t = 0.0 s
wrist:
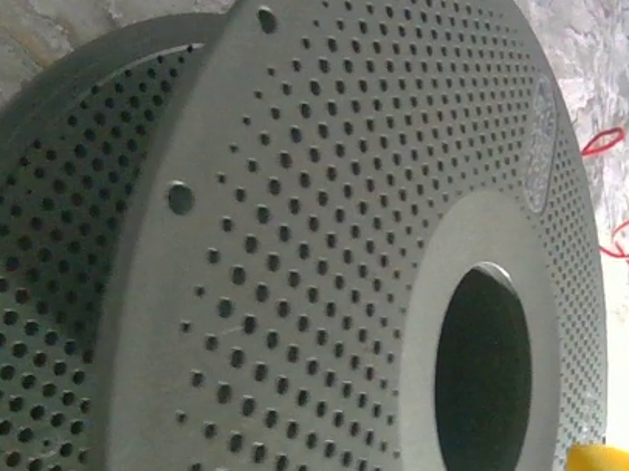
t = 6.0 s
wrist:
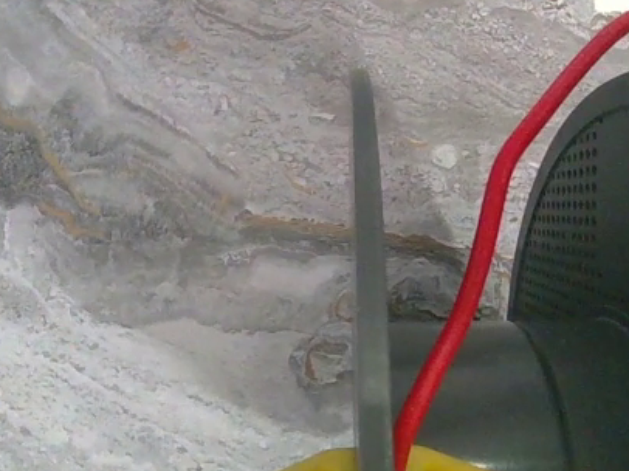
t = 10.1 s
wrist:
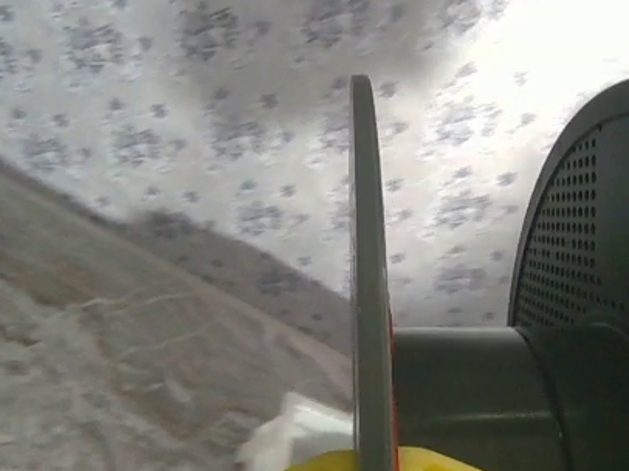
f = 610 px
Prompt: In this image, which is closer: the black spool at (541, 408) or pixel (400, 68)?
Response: the black spool at (541, 408)

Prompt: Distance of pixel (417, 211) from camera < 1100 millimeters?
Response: yes

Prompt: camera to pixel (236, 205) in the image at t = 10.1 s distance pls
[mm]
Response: 529 millimeters

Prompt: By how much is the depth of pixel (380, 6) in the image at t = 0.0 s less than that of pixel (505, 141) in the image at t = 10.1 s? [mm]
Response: 324 millimeters

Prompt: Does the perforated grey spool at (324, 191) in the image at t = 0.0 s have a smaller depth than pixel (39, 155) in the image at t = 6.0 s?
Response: yes

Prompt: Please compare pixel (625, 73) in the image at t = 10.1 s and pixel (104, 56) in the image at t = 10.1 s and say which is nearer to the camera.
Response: pixel (625, 73) in the image at t = 10.1 s

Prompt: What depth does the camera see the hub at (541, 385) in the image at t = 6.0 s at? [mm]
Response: 128 millimeters

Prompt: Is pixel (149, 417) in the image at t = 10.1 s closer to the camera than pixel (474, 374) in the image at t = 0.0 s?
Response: no

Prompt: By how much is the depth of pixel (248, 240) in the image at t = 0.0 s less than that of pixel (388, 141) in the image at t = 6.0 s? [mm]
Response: 175 millimeters

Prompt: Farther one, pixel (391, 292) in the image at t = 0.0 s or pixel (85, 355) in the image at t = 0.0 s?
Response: pixel (85, 355) in the image at t = 0.0 s

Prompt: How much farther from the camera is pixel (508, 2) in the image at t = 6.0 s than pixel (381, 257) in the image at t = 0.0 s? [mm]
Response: 155 millimeters

